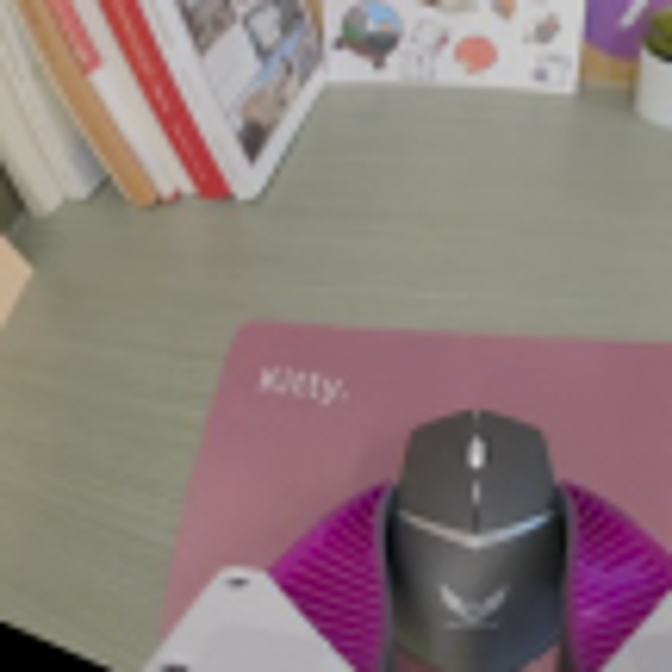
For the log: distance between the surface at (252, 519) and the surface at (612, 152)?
333 mm
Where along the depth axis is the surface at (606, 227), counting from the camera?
298 mm
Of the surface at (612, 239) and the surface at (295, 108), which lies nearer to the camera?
the surface at (612, 239)
